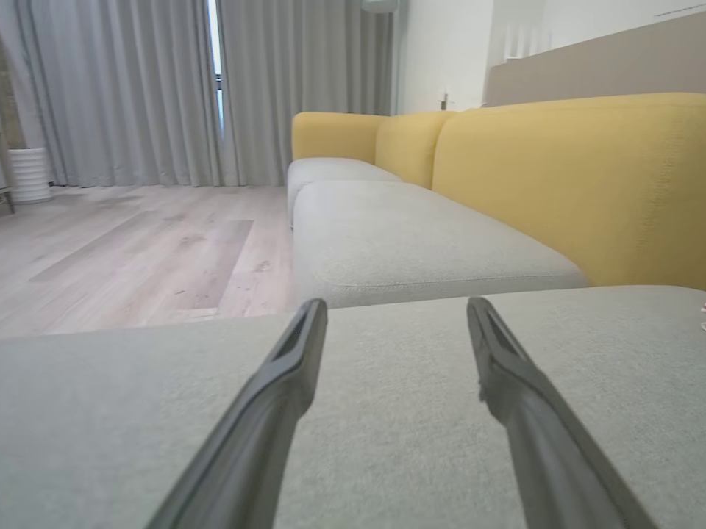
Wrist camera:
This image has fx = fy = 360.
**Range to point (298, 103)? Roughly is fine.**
The range from the camera to point (298, 103) is 336 centimetres.

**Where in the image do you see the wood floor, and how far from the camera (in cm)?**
(108, 243), 183 centimetres

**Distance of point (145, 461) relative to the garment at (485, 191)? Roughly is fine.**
I can't spot any garment.

